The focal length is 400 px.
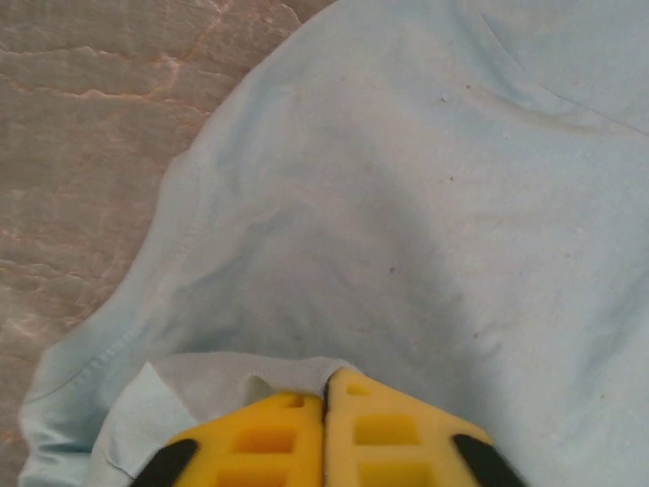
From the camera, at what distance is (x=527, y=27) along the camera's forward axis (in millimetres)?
194

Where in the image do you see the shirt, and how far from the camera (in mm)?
[406,203], 200 mm

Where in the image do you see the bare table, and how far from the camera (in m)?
[91,122], 0.205 m

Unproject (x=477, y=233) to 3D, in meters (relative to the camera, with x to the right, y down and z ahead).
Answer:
(0.079, -0.005, 0.199)

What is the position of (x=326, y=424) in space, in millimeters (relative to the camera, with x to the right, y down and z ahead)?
(1, 31, 69)

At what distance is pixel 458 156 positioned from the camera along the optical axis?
198 millimetres

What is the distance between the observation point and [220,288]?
8.08 inches

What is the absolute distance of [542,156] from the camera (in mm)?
196

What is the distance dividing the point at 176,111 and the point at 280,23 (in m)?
0.068

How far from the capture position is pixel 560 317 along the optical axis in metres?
0.199

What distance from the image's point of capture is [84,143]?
0.205 m

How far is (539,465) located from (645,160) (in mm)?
161

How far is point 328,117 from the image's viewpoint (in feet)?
0.656

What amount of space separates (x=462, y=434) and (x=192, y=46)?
0.686 feet

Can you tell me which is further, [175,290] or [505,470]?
[175,290]

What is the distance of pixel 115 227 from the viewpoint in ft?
0.677

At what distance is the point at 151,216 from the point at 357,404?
0.546ft

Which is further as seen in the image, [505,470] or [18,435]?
[18,435]
